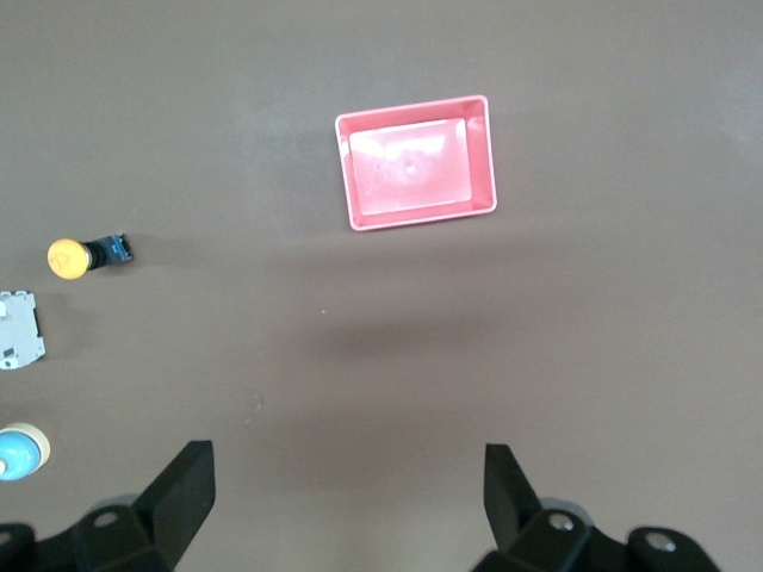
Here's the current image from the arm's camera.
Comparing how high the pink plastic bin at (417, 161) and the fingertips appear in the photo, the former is higher.
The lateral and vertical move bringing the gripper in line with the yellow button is 292 mm left and 58 mm up.
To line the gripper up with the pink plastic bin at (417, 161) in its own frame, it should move 51 mm right and 158 mm up.
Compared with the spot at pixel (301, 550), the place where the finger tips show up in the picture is higher.
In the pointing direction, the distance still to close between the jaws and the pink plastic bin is 362 mm.
